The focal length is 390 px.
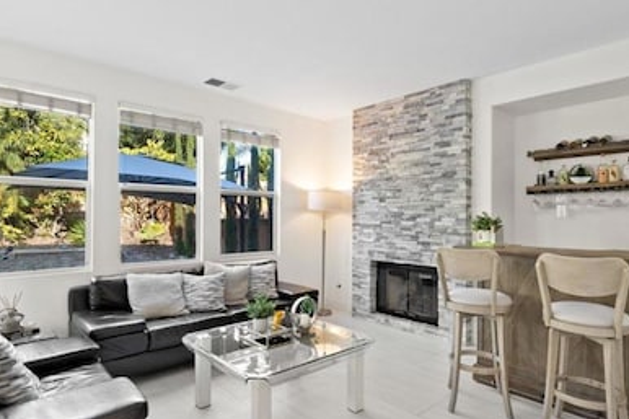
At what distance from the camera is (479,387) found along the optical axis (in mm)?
2962

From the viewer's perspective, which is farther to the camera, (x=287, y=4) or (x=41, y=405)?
(x=287, y=4)

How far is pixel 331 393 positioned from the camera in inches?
113

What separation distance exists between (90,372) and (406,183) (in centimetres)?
353

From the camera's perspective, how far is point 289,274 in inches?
206

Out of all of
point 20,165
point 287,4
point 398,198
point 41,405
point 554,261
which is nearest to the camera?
point 41,405

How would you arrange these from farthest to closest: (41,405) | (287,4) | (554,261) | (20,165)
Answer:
1. (20,165)
2. (287,4)
3. (554,261)
4. (41,405)

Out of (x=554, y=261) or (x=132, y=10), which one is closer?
(x=554, y=261)

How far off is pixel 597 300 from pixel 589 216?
1386mm

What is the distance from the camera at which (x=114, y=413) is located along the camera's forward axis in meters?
1.70

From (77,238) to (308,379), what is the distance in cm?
249

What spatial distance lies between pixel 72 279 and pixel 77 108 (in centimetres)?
156

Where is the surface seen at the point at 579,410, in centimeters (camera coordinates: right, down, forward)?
(176, 133, 252)

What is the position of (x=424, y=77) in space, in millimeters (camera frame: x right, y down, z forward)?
(1139, -1348, 4018)

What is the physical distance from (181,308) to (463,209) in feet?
9.55

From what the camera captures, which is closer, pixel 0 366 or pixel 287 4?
pixel 0 366

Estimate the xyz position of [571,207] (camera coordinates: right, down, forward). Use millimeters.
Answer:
(2477, -11, 3701)

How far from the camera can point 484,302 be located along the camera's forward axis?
256 cm

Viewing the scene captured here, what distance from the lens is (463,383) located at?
120 inches

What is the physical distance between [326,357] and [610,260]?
1.67m

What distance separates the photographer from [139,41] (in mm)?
3269

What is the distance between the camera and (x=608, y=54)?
317cm

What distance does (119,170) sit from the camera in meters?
3.94
